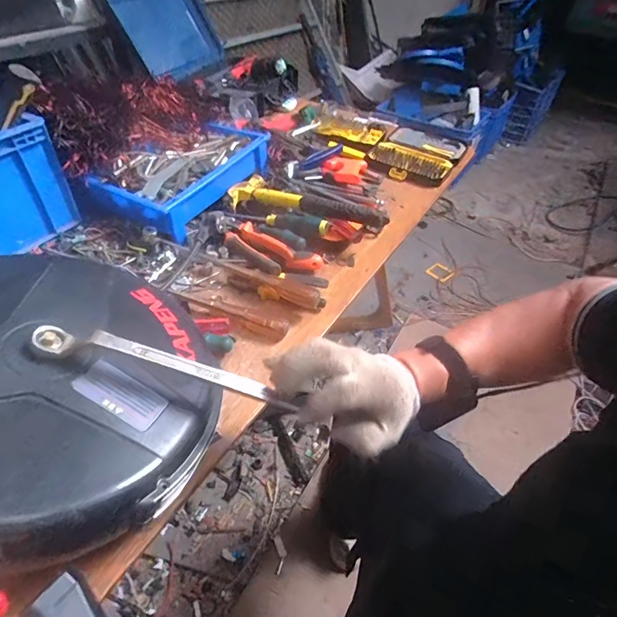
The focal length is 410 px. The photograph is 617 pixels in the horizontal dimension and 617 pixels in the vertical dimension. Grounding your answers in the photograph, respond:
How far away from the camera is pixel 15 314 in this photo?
0.38m

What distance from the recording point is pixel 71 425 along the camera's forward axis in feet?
1.08

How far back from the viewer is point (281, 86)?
120.0cm

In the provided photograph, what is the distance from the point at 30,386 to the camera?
1.093ft

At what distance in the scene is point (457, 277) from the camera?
199.8cm

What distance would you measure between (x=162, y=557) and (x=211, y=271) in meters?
0.79

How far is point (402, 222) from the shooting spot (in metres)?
0.80

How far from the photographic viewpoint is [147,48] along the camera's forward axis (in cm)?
111.3

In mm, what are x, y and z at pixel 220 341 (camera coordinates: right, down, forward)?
(-115, 43, 530)

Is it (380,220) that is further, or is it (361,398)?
(380,220)

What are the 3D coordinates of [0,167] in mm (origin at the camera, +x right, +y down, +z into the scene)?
(-434, -199, 572)

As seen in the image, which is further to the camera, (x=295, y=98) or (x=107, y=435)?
(x=295, y=98)

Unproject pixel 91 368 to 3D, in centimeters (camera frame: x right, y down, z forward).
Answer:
(-19.6, 5.5, 36.7)

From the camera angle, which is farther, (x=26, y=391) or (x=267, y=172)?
(x=267, y=172)

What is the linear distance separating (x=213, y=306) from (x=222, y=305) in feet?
0.05

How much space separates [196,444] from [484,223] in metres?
2.55

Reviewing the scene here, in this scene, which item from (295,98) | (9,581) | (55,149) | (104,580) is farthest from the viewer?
(295,98)

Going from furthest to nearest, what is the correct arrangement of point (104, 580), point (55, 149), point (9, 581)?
point (55, 149) > point (104, 580) > point (9, 581)

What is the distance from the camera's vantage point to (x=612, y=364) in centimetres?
39.9

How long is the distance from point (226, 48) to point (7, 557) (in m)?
2.48

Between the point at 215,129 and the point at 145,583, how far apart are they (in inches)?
42.25

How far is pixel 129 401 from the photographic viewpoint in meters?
0.36

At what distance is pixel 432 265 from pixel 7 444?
1.94m
